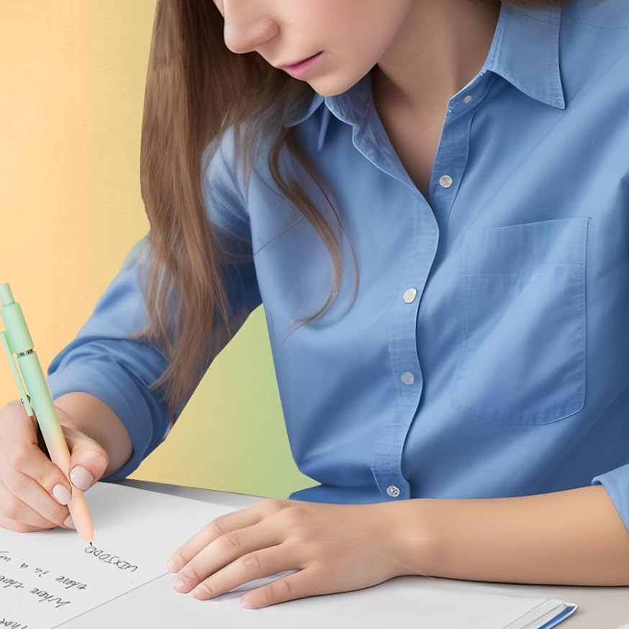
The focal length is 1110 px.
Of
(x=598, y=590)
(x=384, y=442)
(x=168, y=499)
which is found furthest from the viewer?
(x=384, y=442)

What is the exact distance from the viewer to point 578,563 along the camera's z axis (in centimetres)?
76

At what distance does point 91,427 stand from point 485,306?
373 mm

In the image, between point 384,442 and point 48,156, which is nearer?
point 384,442

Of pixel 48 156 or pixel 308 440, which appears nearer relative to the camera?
pixel 308 440

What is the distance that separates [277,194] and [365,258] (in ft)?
0.41

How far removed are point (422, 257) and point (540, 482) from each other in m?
0.24

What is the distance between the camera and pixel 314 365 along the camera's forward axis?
1101 mm

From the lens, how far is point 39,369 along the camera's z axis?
2.82 ft

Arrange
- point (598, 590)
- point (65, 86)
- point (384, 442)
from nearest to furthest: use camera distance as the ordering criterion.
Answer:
point (598, 590) < point (384, 442) < point (65, 86)

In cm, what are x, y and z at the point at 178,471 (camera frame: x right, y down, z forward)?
(-28, 33, 235)

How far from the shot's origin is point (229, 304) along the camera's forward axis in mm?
1273

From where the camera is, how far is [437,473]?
1064 millimetres

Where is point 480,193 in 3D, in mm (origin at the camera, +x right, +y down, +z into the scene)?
(153, -111, 1021)

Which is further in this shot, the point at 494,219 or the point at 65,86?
the point at 65,86

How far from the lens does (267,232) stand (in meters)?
1.14

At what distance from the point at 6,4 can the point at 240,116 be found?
1248 mm

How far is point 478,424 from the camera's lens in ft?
3.37

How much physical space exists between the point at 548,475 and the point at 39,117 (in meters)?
1.55

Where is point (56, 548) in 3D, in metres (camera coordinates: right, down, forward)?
(-0.18, 0.16, 0.80)

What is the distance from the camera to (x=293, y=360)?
1.12 m

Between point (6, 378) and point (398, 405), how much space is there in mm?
1496

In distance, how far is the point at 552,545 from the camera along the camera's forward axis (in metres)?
0.76
